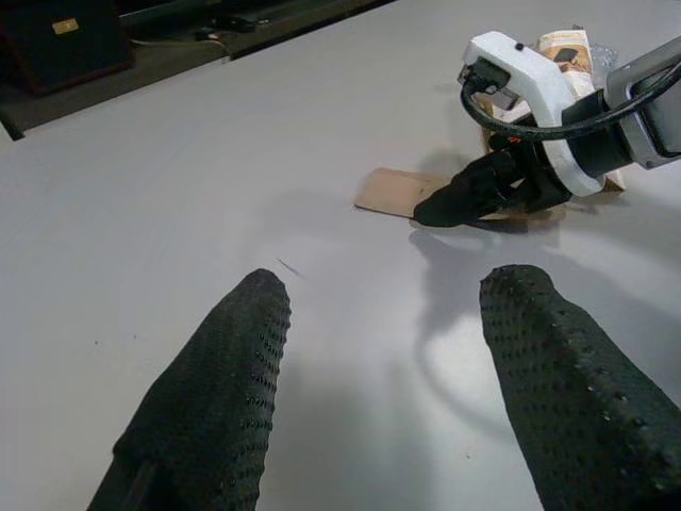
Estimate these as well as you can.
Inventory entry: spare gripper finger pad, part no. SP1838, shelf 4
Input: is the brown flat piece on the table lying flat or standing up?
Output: lying flat
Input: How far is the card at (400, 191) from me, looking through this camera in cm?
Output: It's about 36.0 centimetres away.
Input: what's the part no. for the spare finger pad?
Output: SP1838
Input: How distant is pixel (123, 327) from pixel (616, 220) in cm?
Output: Roughly 35.0 centimetres in a straight line.
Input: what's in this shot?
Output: A wrist-camera view between two dark textured gripper fingers over a white table, with another robot gripper at the right over a flat brown piece and a printed package behind it.
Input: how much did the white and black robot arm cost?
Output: can't tell from the photo
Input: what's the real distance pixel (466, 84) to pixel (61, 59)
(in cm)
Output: About 94.4 centimetres, straight-line.
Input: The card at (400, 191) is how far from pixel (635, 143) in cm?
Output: I get 17.1 centimetres.
